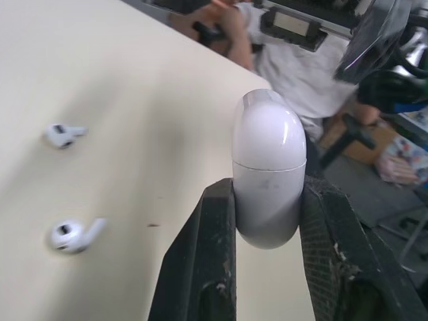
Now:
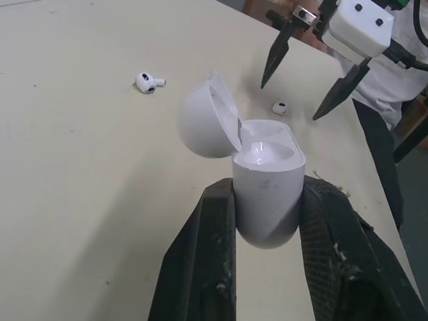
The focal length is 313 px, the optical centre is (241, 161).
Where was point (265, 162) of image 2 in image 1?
moved
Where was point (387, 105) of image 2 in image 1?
[310, 120]
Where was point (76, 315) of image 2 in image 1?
out of view
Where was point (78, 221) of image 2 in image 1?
out of view
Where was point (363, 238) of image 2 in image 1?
on the gripper
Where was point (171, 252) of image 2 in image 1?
on the gripper
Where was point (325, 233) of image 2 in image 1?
on the gripper
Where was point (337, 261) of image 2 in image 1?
on the gripper
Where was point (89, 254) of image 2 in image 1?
out of view
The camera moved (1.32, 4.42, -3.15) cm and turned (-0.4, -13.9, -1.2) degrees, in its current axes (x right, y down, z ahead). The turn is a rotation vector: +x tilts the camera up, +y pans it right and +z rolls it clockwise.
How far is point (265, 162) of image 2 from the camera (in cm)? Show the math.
In image 1: it moved, so can't triangulate
Estimated depth ≈ 8.2 cm
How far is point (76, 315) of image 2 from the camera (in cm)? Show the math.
In image 1: out of view, so can't triangulate
Estimated depth ≈ 12.3 cm
